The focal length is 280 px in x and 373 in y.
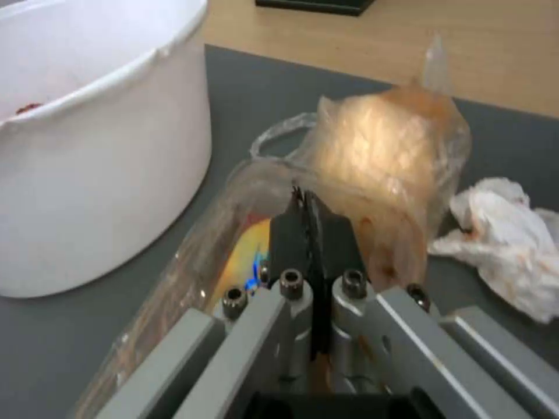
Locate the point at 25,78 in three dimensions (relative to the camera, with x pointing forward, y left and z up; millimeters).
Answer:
(256, 232, 89)

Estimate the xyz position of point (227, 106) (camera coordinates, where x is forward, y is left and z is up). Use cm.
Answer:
(29.9, 5.6, 8.2)

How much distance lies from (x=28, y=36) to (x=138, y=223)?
0.20 m

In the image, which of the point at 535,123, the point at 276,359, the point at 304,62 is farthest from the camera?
the point at 304,62

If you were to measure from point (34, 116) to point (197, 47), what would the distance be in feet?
0.33

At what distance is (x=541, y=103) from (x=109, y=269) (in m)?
0.35

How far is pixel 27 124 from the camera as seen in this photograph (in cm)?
10.9

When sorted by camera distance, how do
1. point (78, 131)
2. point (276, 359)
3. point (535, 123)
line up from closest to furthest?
point (276, 359) → point (78, 131) → point (535, 123)

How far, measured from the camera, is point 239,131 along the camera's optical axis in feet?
0.88

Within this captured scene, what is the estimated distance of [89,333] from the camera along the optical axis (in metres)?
0.16

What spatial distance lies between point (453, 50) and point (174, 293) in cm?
35.7

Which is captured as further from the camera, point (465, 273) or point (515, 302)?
point (465, 273)

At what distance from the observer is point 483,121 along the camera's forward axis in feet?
0.77

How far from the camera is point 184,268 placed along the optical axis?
175 mm

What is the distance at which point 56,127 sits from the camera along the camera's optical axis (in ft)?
0.39

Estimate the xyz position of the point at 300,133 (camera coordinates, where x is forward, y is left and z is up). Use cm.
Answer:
(24.6, -1.7, 4.9)

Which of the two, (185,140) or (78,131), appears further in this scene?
(185,140)

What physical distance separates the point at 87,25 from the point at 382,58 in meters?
0.32

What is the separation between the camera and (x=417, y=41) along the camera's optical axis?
1.174ft

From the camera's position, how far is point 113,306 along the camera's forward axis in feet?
0.54

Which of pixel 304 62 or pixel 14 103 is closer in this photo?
pixel 14 103

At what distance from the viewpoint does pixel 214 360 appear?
63 mm

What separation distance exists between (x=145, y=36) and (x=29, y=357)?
21.6 centimetres
